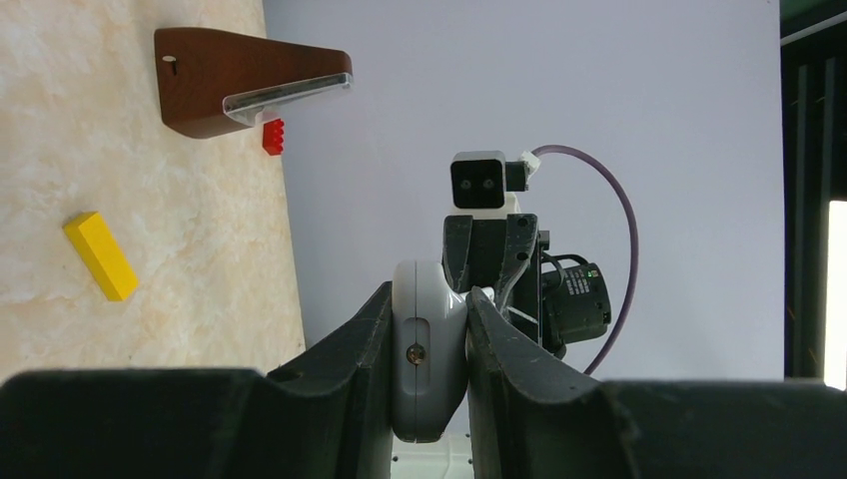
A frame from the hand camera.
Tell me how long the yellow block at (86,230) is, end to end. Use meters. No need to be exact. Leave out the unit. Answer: 0.08
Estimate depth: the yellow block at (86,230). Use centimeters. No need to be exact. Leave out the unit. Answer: 34
